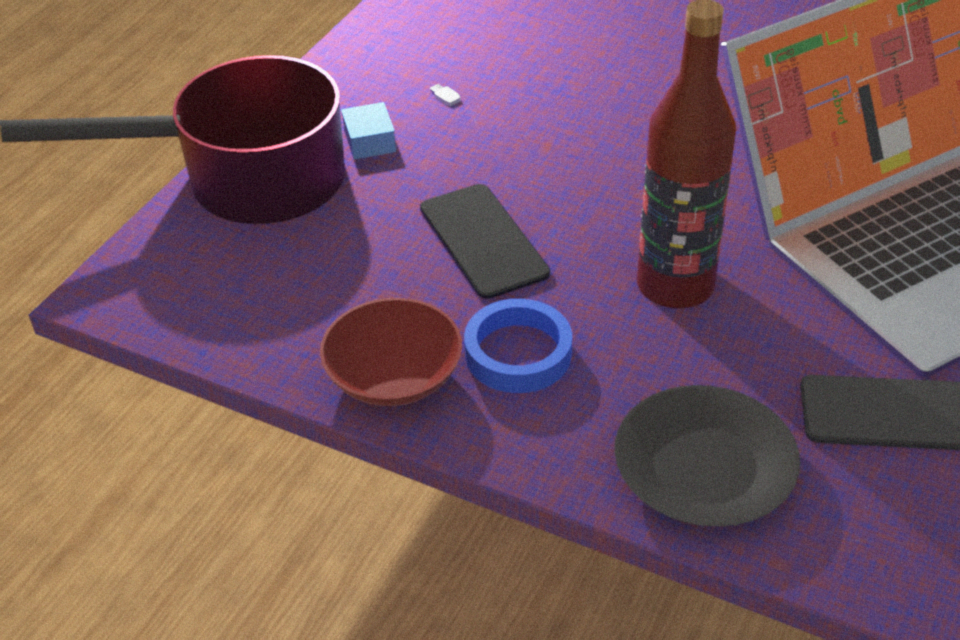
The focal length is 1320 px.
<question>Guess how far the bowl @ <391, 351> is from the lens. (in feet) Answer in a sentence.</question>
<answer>The range from the camera to the bowl @ <391, 351> is 4.0ft.</answer>
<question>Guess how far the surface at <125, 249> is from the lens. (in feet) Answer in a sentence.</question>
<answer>The range from the camera to the surface at <125, 249> is 4.4ft.</answer>
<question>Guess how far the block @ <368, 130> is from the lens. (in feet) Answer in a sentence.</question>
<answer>The range from the camera to the block @ <368, 130> is 4.7ft.</answer>
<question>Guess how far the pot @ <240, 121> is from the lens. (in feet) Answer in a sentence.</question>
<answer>The range from the camera to the pot @ <240, 121> is 4.8ft.</answer>
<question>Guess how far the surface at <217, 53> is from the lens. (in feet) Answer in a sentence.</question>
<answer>The range from the camera to the surface at <217, 53> is 9.9ft.</answer>
